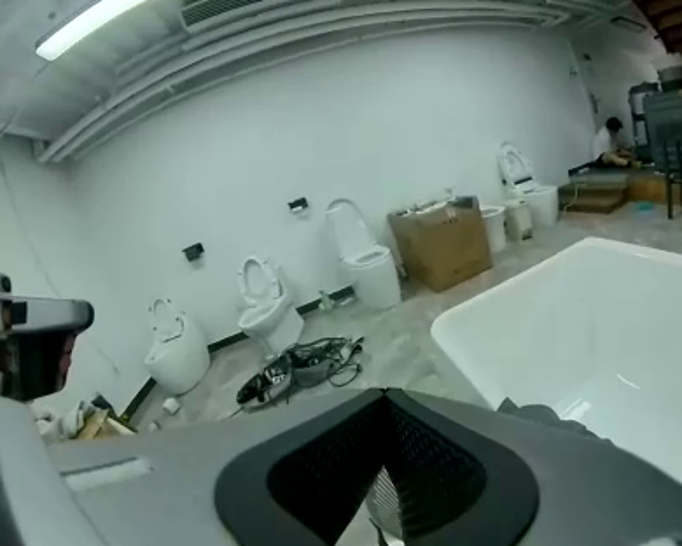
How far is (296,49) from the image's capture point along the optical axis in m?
2.100

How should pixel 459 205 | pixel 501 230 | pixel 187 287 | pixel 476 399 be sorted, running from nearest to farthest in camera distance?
pixel 476 399, pixel 459 205, pixel 501 230, pixel 187 287

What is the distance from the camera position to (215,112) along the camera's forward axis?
2240 mm

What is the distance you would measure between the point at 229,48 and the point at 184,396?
2.894 m

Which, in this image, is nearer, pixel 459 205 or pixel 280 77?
pixel 459 205

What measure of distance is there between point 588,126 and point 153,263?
19.310 feet

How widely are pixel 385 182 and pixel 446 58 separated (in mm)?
1622

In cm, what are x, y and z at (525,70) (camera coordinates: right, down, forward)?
(222.3, -259.0, 229.9)

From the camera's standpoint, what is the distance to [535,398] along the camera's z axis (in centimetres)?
66.1

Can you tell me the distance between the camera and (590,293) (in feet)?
2.174

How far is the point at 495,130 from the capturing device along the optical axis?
8.085 feet

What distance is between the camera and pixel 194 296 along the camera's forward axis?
263.1 centimetres

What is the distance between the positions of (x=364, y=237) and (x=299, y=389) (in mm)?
1431

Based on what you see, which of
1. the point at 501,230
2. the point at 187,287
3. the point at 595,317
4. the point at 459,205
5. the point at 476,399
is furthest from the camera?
the point at 187,287

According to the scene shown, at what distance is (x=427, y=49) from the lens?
7.239ft

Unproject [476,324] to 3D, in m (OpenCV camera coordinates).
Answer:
(0.375, 0.149, 0.670)

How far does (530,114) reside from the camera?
2.438 m

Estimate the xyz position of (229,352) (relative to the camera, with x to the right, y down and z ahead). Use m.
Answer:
(-1.114, 0.784, 2.565)

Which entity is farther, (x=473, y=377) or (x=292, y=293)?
(x=292, y=293)

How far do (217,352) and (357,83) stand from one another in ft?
10.070

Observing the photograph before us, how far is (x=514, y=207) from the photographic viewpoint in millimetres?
2110

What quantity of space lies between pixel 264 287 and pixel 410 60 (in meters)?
2.688
